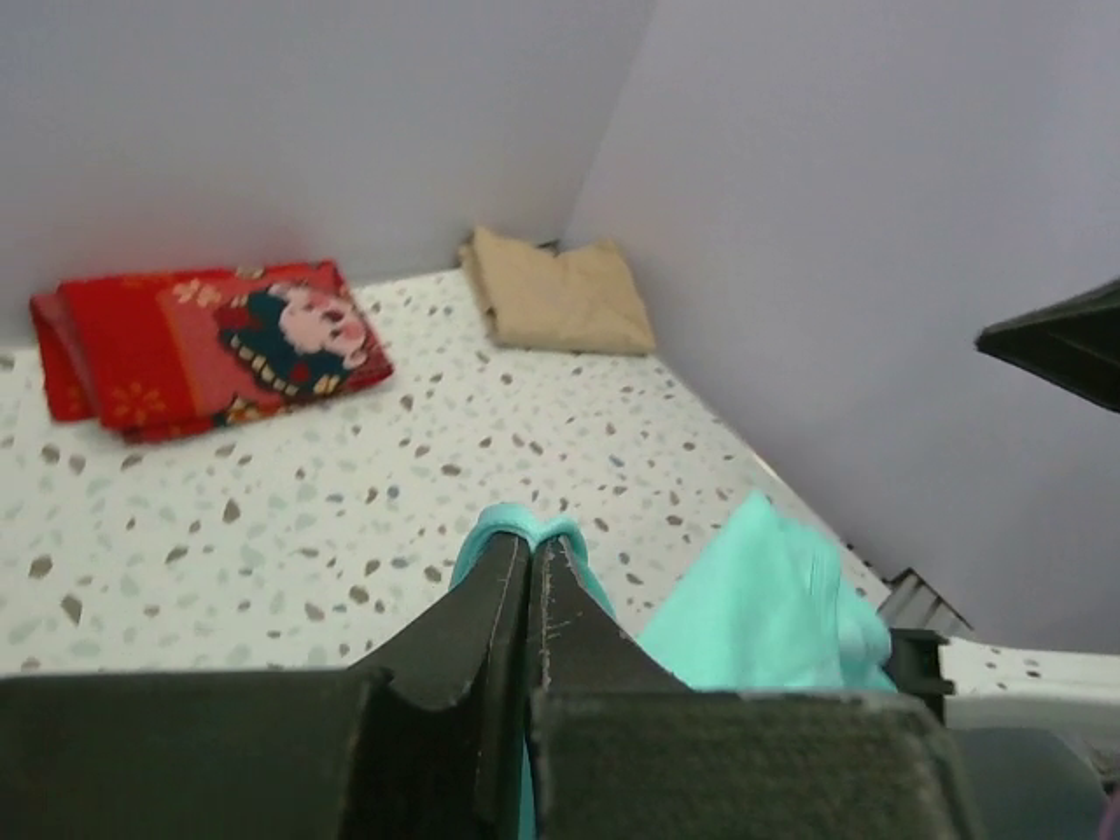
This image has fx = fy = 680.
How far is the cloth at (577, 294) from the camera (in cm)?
98.4
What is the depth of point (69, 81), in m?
0.549
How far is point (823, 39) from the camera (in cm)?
77.7
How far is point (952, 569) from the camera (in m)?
0.845
